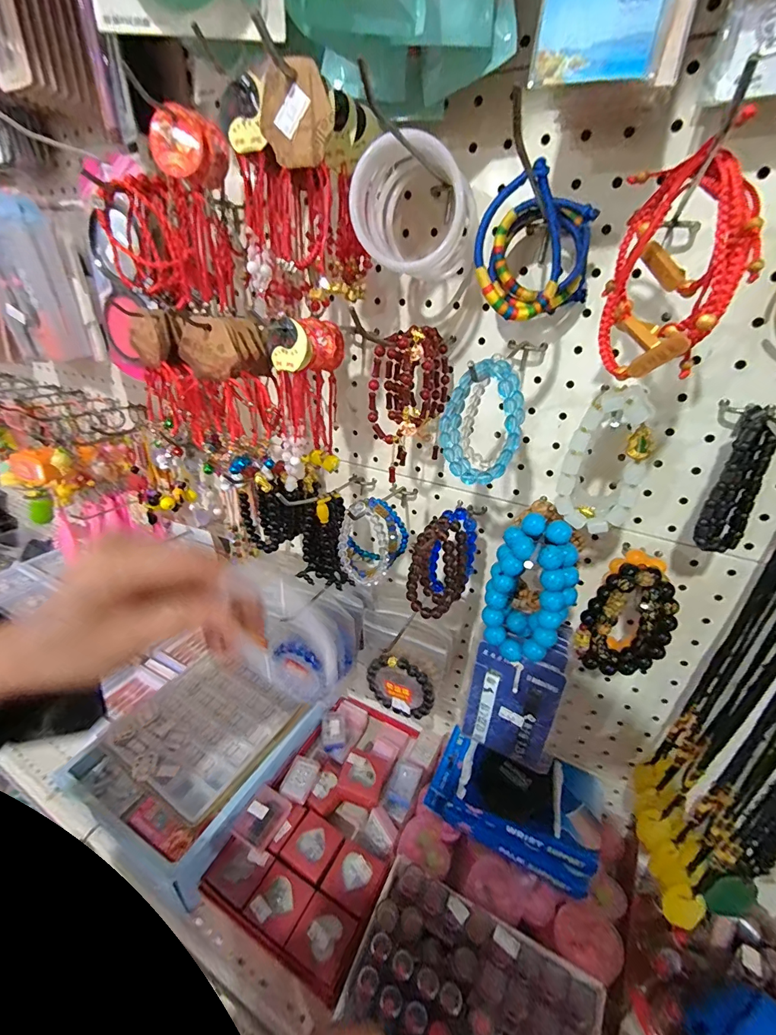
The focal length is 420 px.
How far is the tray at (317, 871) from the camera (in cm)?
50.0
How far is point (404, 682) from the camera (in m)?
0.419
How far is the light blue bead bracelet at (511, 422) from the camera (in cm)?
27.0
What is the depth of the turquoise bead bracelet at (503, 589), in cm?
30.8
